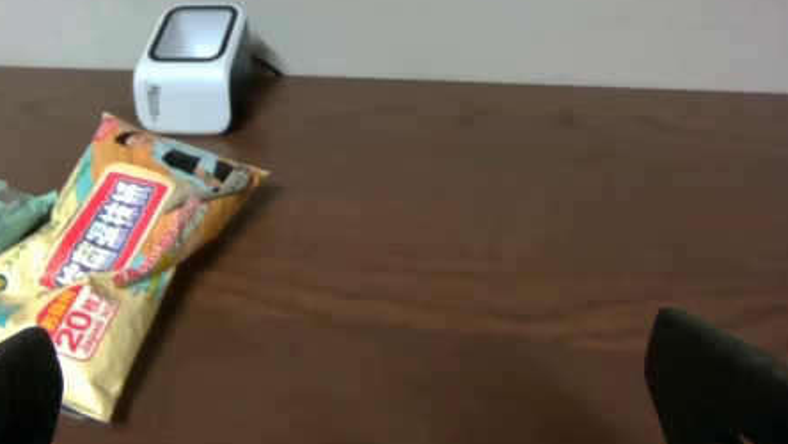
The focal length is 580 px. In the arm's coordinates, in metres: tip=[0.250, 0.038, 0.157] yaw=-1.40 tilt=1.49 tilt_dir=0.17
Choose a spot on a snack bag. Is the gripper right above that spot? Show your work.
Snack bag: pixel (151, 198)
Going straight down, the gripper lands: below the picture
Gap right in the picture ≈ -0.118 m
Gap up in the picture ≈ 0.222 m
Picture right, in the arm's axes = (cos(yaw), sin(yaw)) = (cos(-1.40), sin(-1.40)) = (0.170, -0.985)
Picture up, in the arm's axes = (-sin(yaw), cos(yaw)) = (0.985, 0.170)
Move = gap right · picture right + gap up · picture up = -0.118 · (0.170, -0.985) + 0.222 · (0.985, 0.170) = (0.199, 0.154) m
New position = tip + move = (0.250, 0.038) + (0.199, 0.154) = (0.449, 0.192) m
Distance to move = √(0.199² + 0.154²) = 0.252 m
Lined up (within 0.02 m)? 0.252 ≥ 0.02, so no
